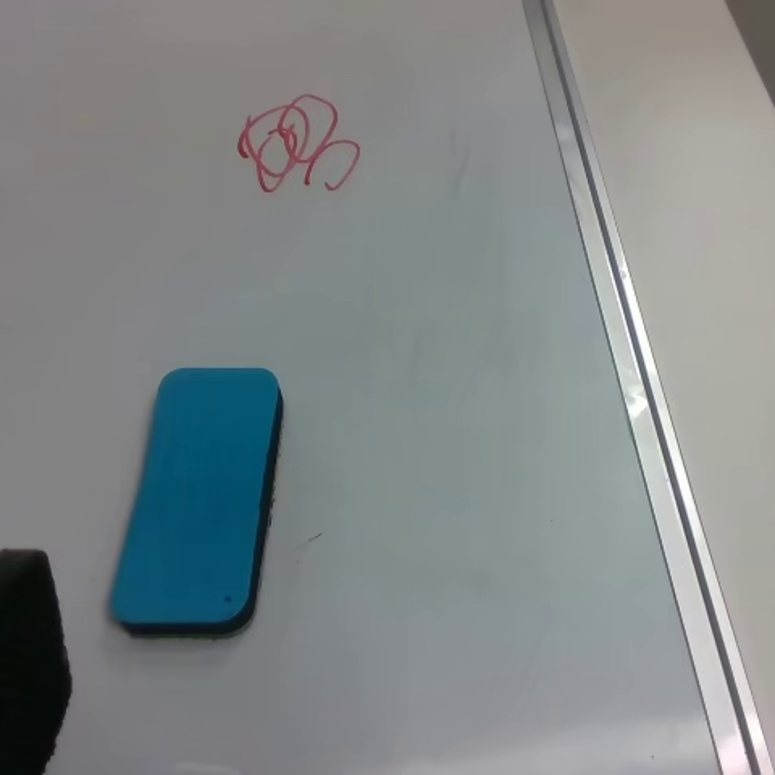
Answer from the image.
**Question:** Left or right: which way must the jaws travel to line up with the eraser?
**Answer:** Left.

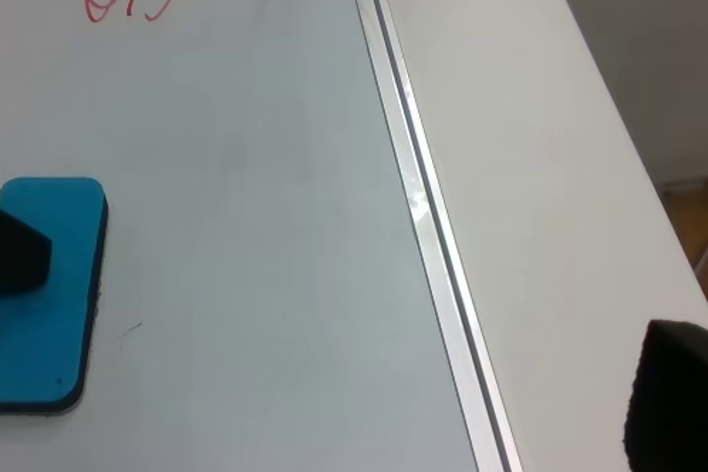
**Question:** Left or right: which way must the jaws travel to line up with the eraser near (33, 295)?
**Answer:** Left.

